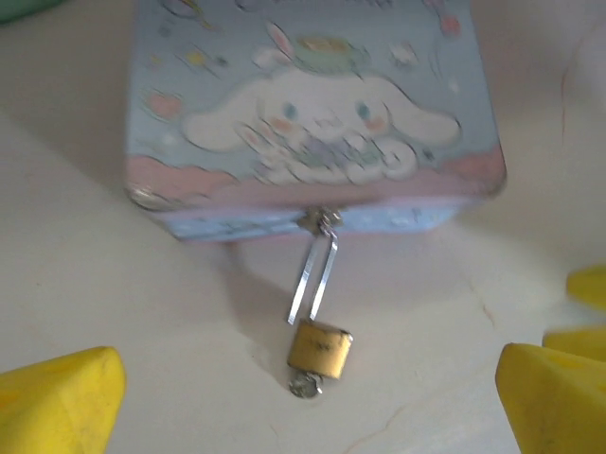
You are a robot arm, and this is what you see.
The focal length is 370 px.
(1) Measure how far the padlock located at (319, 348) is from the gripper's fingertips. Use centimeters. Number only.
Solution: 11.4
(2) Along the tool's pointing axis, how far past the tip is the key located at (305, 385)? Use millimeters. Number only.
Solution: 81
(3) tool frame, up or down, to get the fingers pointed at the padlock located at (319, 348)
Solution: down
